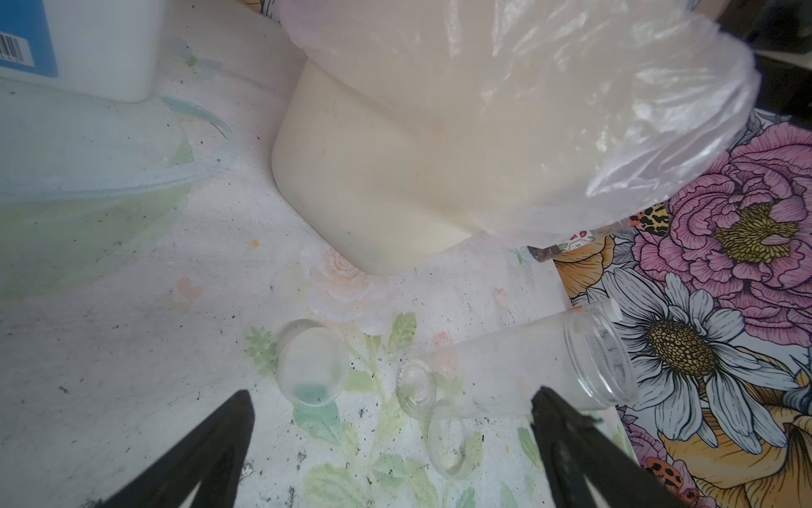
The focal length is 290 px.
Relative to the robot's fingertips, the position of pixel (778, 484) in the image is lower.
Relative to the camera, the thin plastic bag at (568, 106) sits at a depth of 11.5 centimeters.
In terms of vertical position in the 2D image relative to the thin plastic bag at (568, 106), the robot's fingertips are further down.
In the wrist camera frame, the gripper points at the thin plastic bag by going up.
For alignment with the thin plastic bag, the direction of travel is right.
